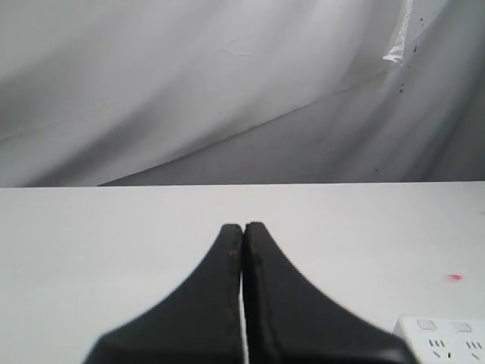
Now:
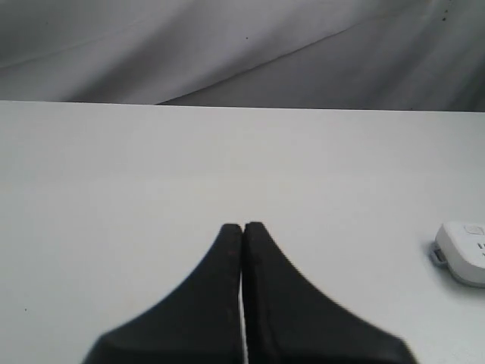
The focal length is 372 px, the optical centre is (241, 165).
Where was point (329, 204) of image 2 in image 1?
hidden
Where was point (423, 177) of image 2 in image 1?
[383, 260]
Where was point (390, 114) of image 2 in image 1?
[353, 188]
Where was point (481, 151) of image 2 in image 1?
[435, 228]
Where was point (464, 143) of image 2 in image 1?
[420, 220]
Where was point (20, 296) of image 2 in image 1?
out of view
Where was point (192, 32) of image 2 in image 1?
[168, 110]
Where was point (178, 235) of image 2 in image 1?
hidden
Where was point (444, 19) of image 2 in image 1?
[401, 91]
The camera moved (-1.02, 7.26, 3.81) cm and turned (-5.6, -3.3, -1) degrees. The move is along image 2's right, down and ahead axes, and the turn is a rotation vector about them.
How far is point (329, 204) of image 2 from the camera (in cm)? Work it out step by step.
Match in image 1: hidden, so can't triangulate
Depth by eye ≈ 44.8 cm
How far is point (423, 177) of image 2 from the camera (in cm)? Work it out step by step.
Match in image 1: (383, 260)
Lens distortion: small
With the camera's turn undone = (383, 260) rotated by (5.6, 3.3, 1) degrees = (404, 226)
Disparity in y = 226 − 177 = 49 px
Pixels from centre = 226 − 165 = 61 px
Depth = (focal length × move down − pixels from centre × move ahead) / disparity = (372 × 7.26 − 61 × 3.81) / 49 = (2700.72 − 232.41) / 49 = 2468.31 / 49 = 50.4 cm
